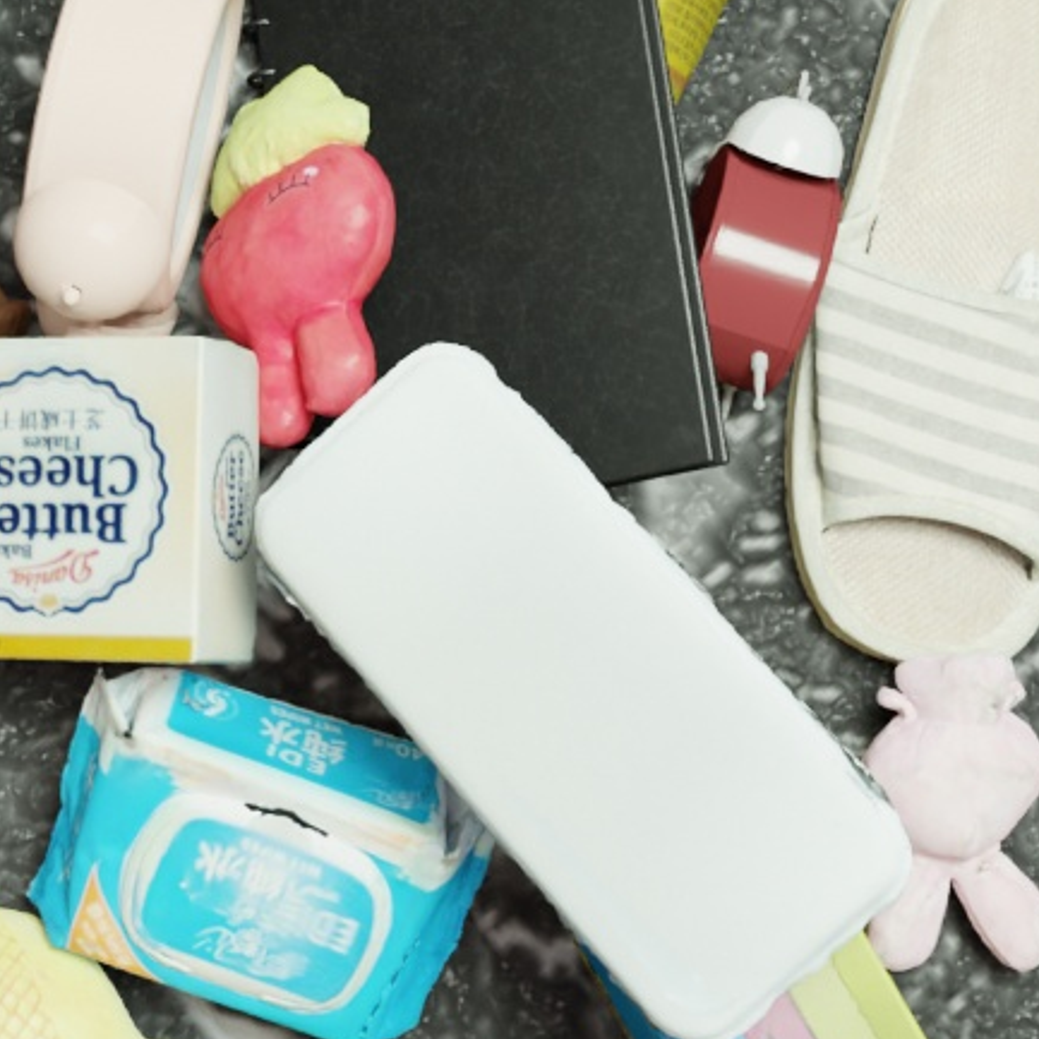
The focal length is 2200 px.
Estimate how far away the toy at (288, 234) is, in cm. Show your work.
Edge pixels: (319, 69), (275, 448)
Actual size ≈ 13.2 cm
Size in pixels = √((319 − 275)² + (448 − 69)²) = 382 px
Depth = focal length × actual size ÷ size in pixels = 2200 × 13.2 ÷ 382 = 76.0 cm
